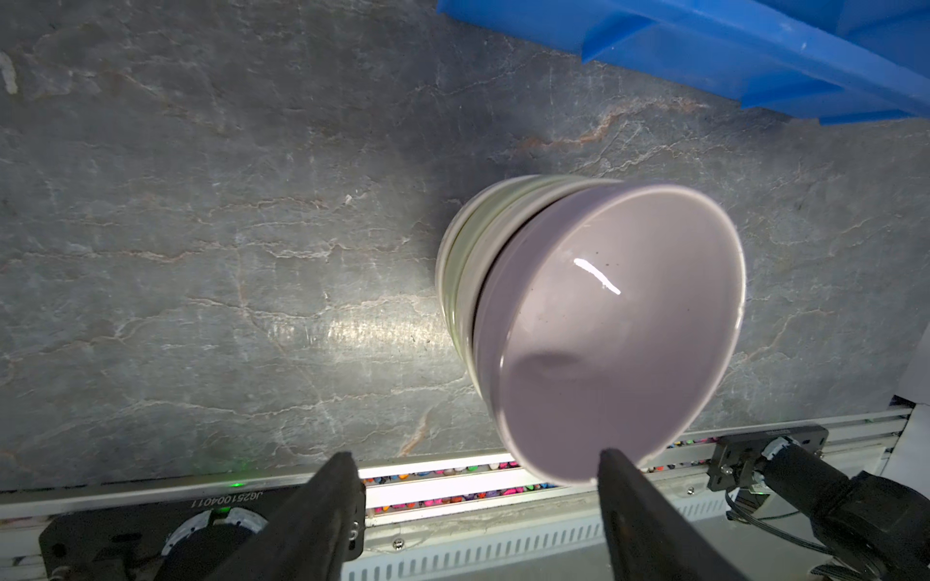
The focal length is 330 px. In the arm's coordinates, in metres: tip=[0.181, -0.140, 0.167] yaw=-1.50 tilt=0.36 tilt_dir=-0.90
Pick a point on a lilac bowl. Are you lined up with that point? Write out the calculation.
Lilac bowl: at (603, 327)
Spot straight below the gripper: (402, 301)
Gap right in the image ~ 0.100 m
Gap up in the image ~ 0.005 m, ignoring height (the point only appears below the landing spot because of the viewpoint)
Image right, in the arm's axes = (cos(yaw), sin(yaw)) = (cos(-1.50), sin(-1.50)) = (0.071, -0.997)
Image up, in the arm's axes = (-sin(yaw), cos(yaw)) = (0.997, 0.071)
Move = gap right * image right + gap up * image up = 0.100 * (0.071, -0.997) + 0.005 * (0.997, 0.071) = (0.012, -0.099) m
Goal = tip + move = (0.181, -0.140) + (0.012, -0.099) = (0.193, -0.239) m
Distance to move = sqrt(0.012**2 + (-0.099)**2) = 0.100 m
Lined up (within 0.02 m)? 0.100 >= 0.02, so no
